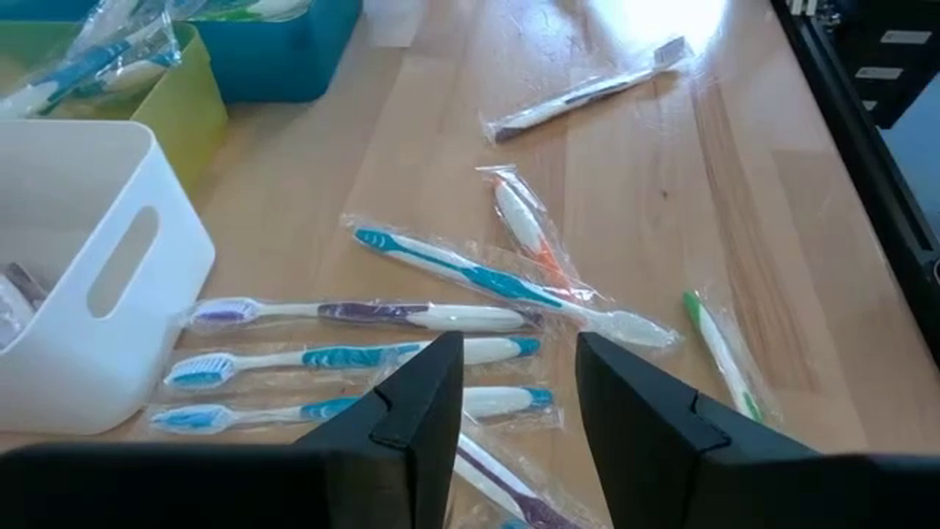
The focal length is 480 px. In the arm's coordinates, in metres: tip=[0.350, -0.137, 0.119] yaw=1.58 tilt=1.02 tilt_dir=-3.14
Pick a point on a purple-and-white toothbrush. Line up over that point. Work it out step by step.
Purple-and-white toothbrush: pixel (226, 313)
Where the gripper would land: (497, 481)
Gap right in the picture ≈ -0.142 m
Gap up in the picture ≈ 0.085 m
Picture right, in the arm's axes = (cos(yaw), sin(yaw)) = (cos(1.58), sin(1.58)) = (-0.009, 1.000)
Picture up, in the arm's axes = (-sin(yaw), cos(yaw)) = (-1.000, -0.009)
Move = gap right · picture right + gap up · picture up = -0.142 · (-0.009, 1.000) + 0.085 · (-1.000, -0.009) = (-0.084, -0.143) m
Target = tip + move = (0.350, -0.137) + (-0.084, -0.143) = (0.266, -0.280) m
Length of the move = √((-0.084)² + (-0.143)²) = 0.166 m
Lined up already (within 0.02 m)? 0.166 ≥ 0.02, so no
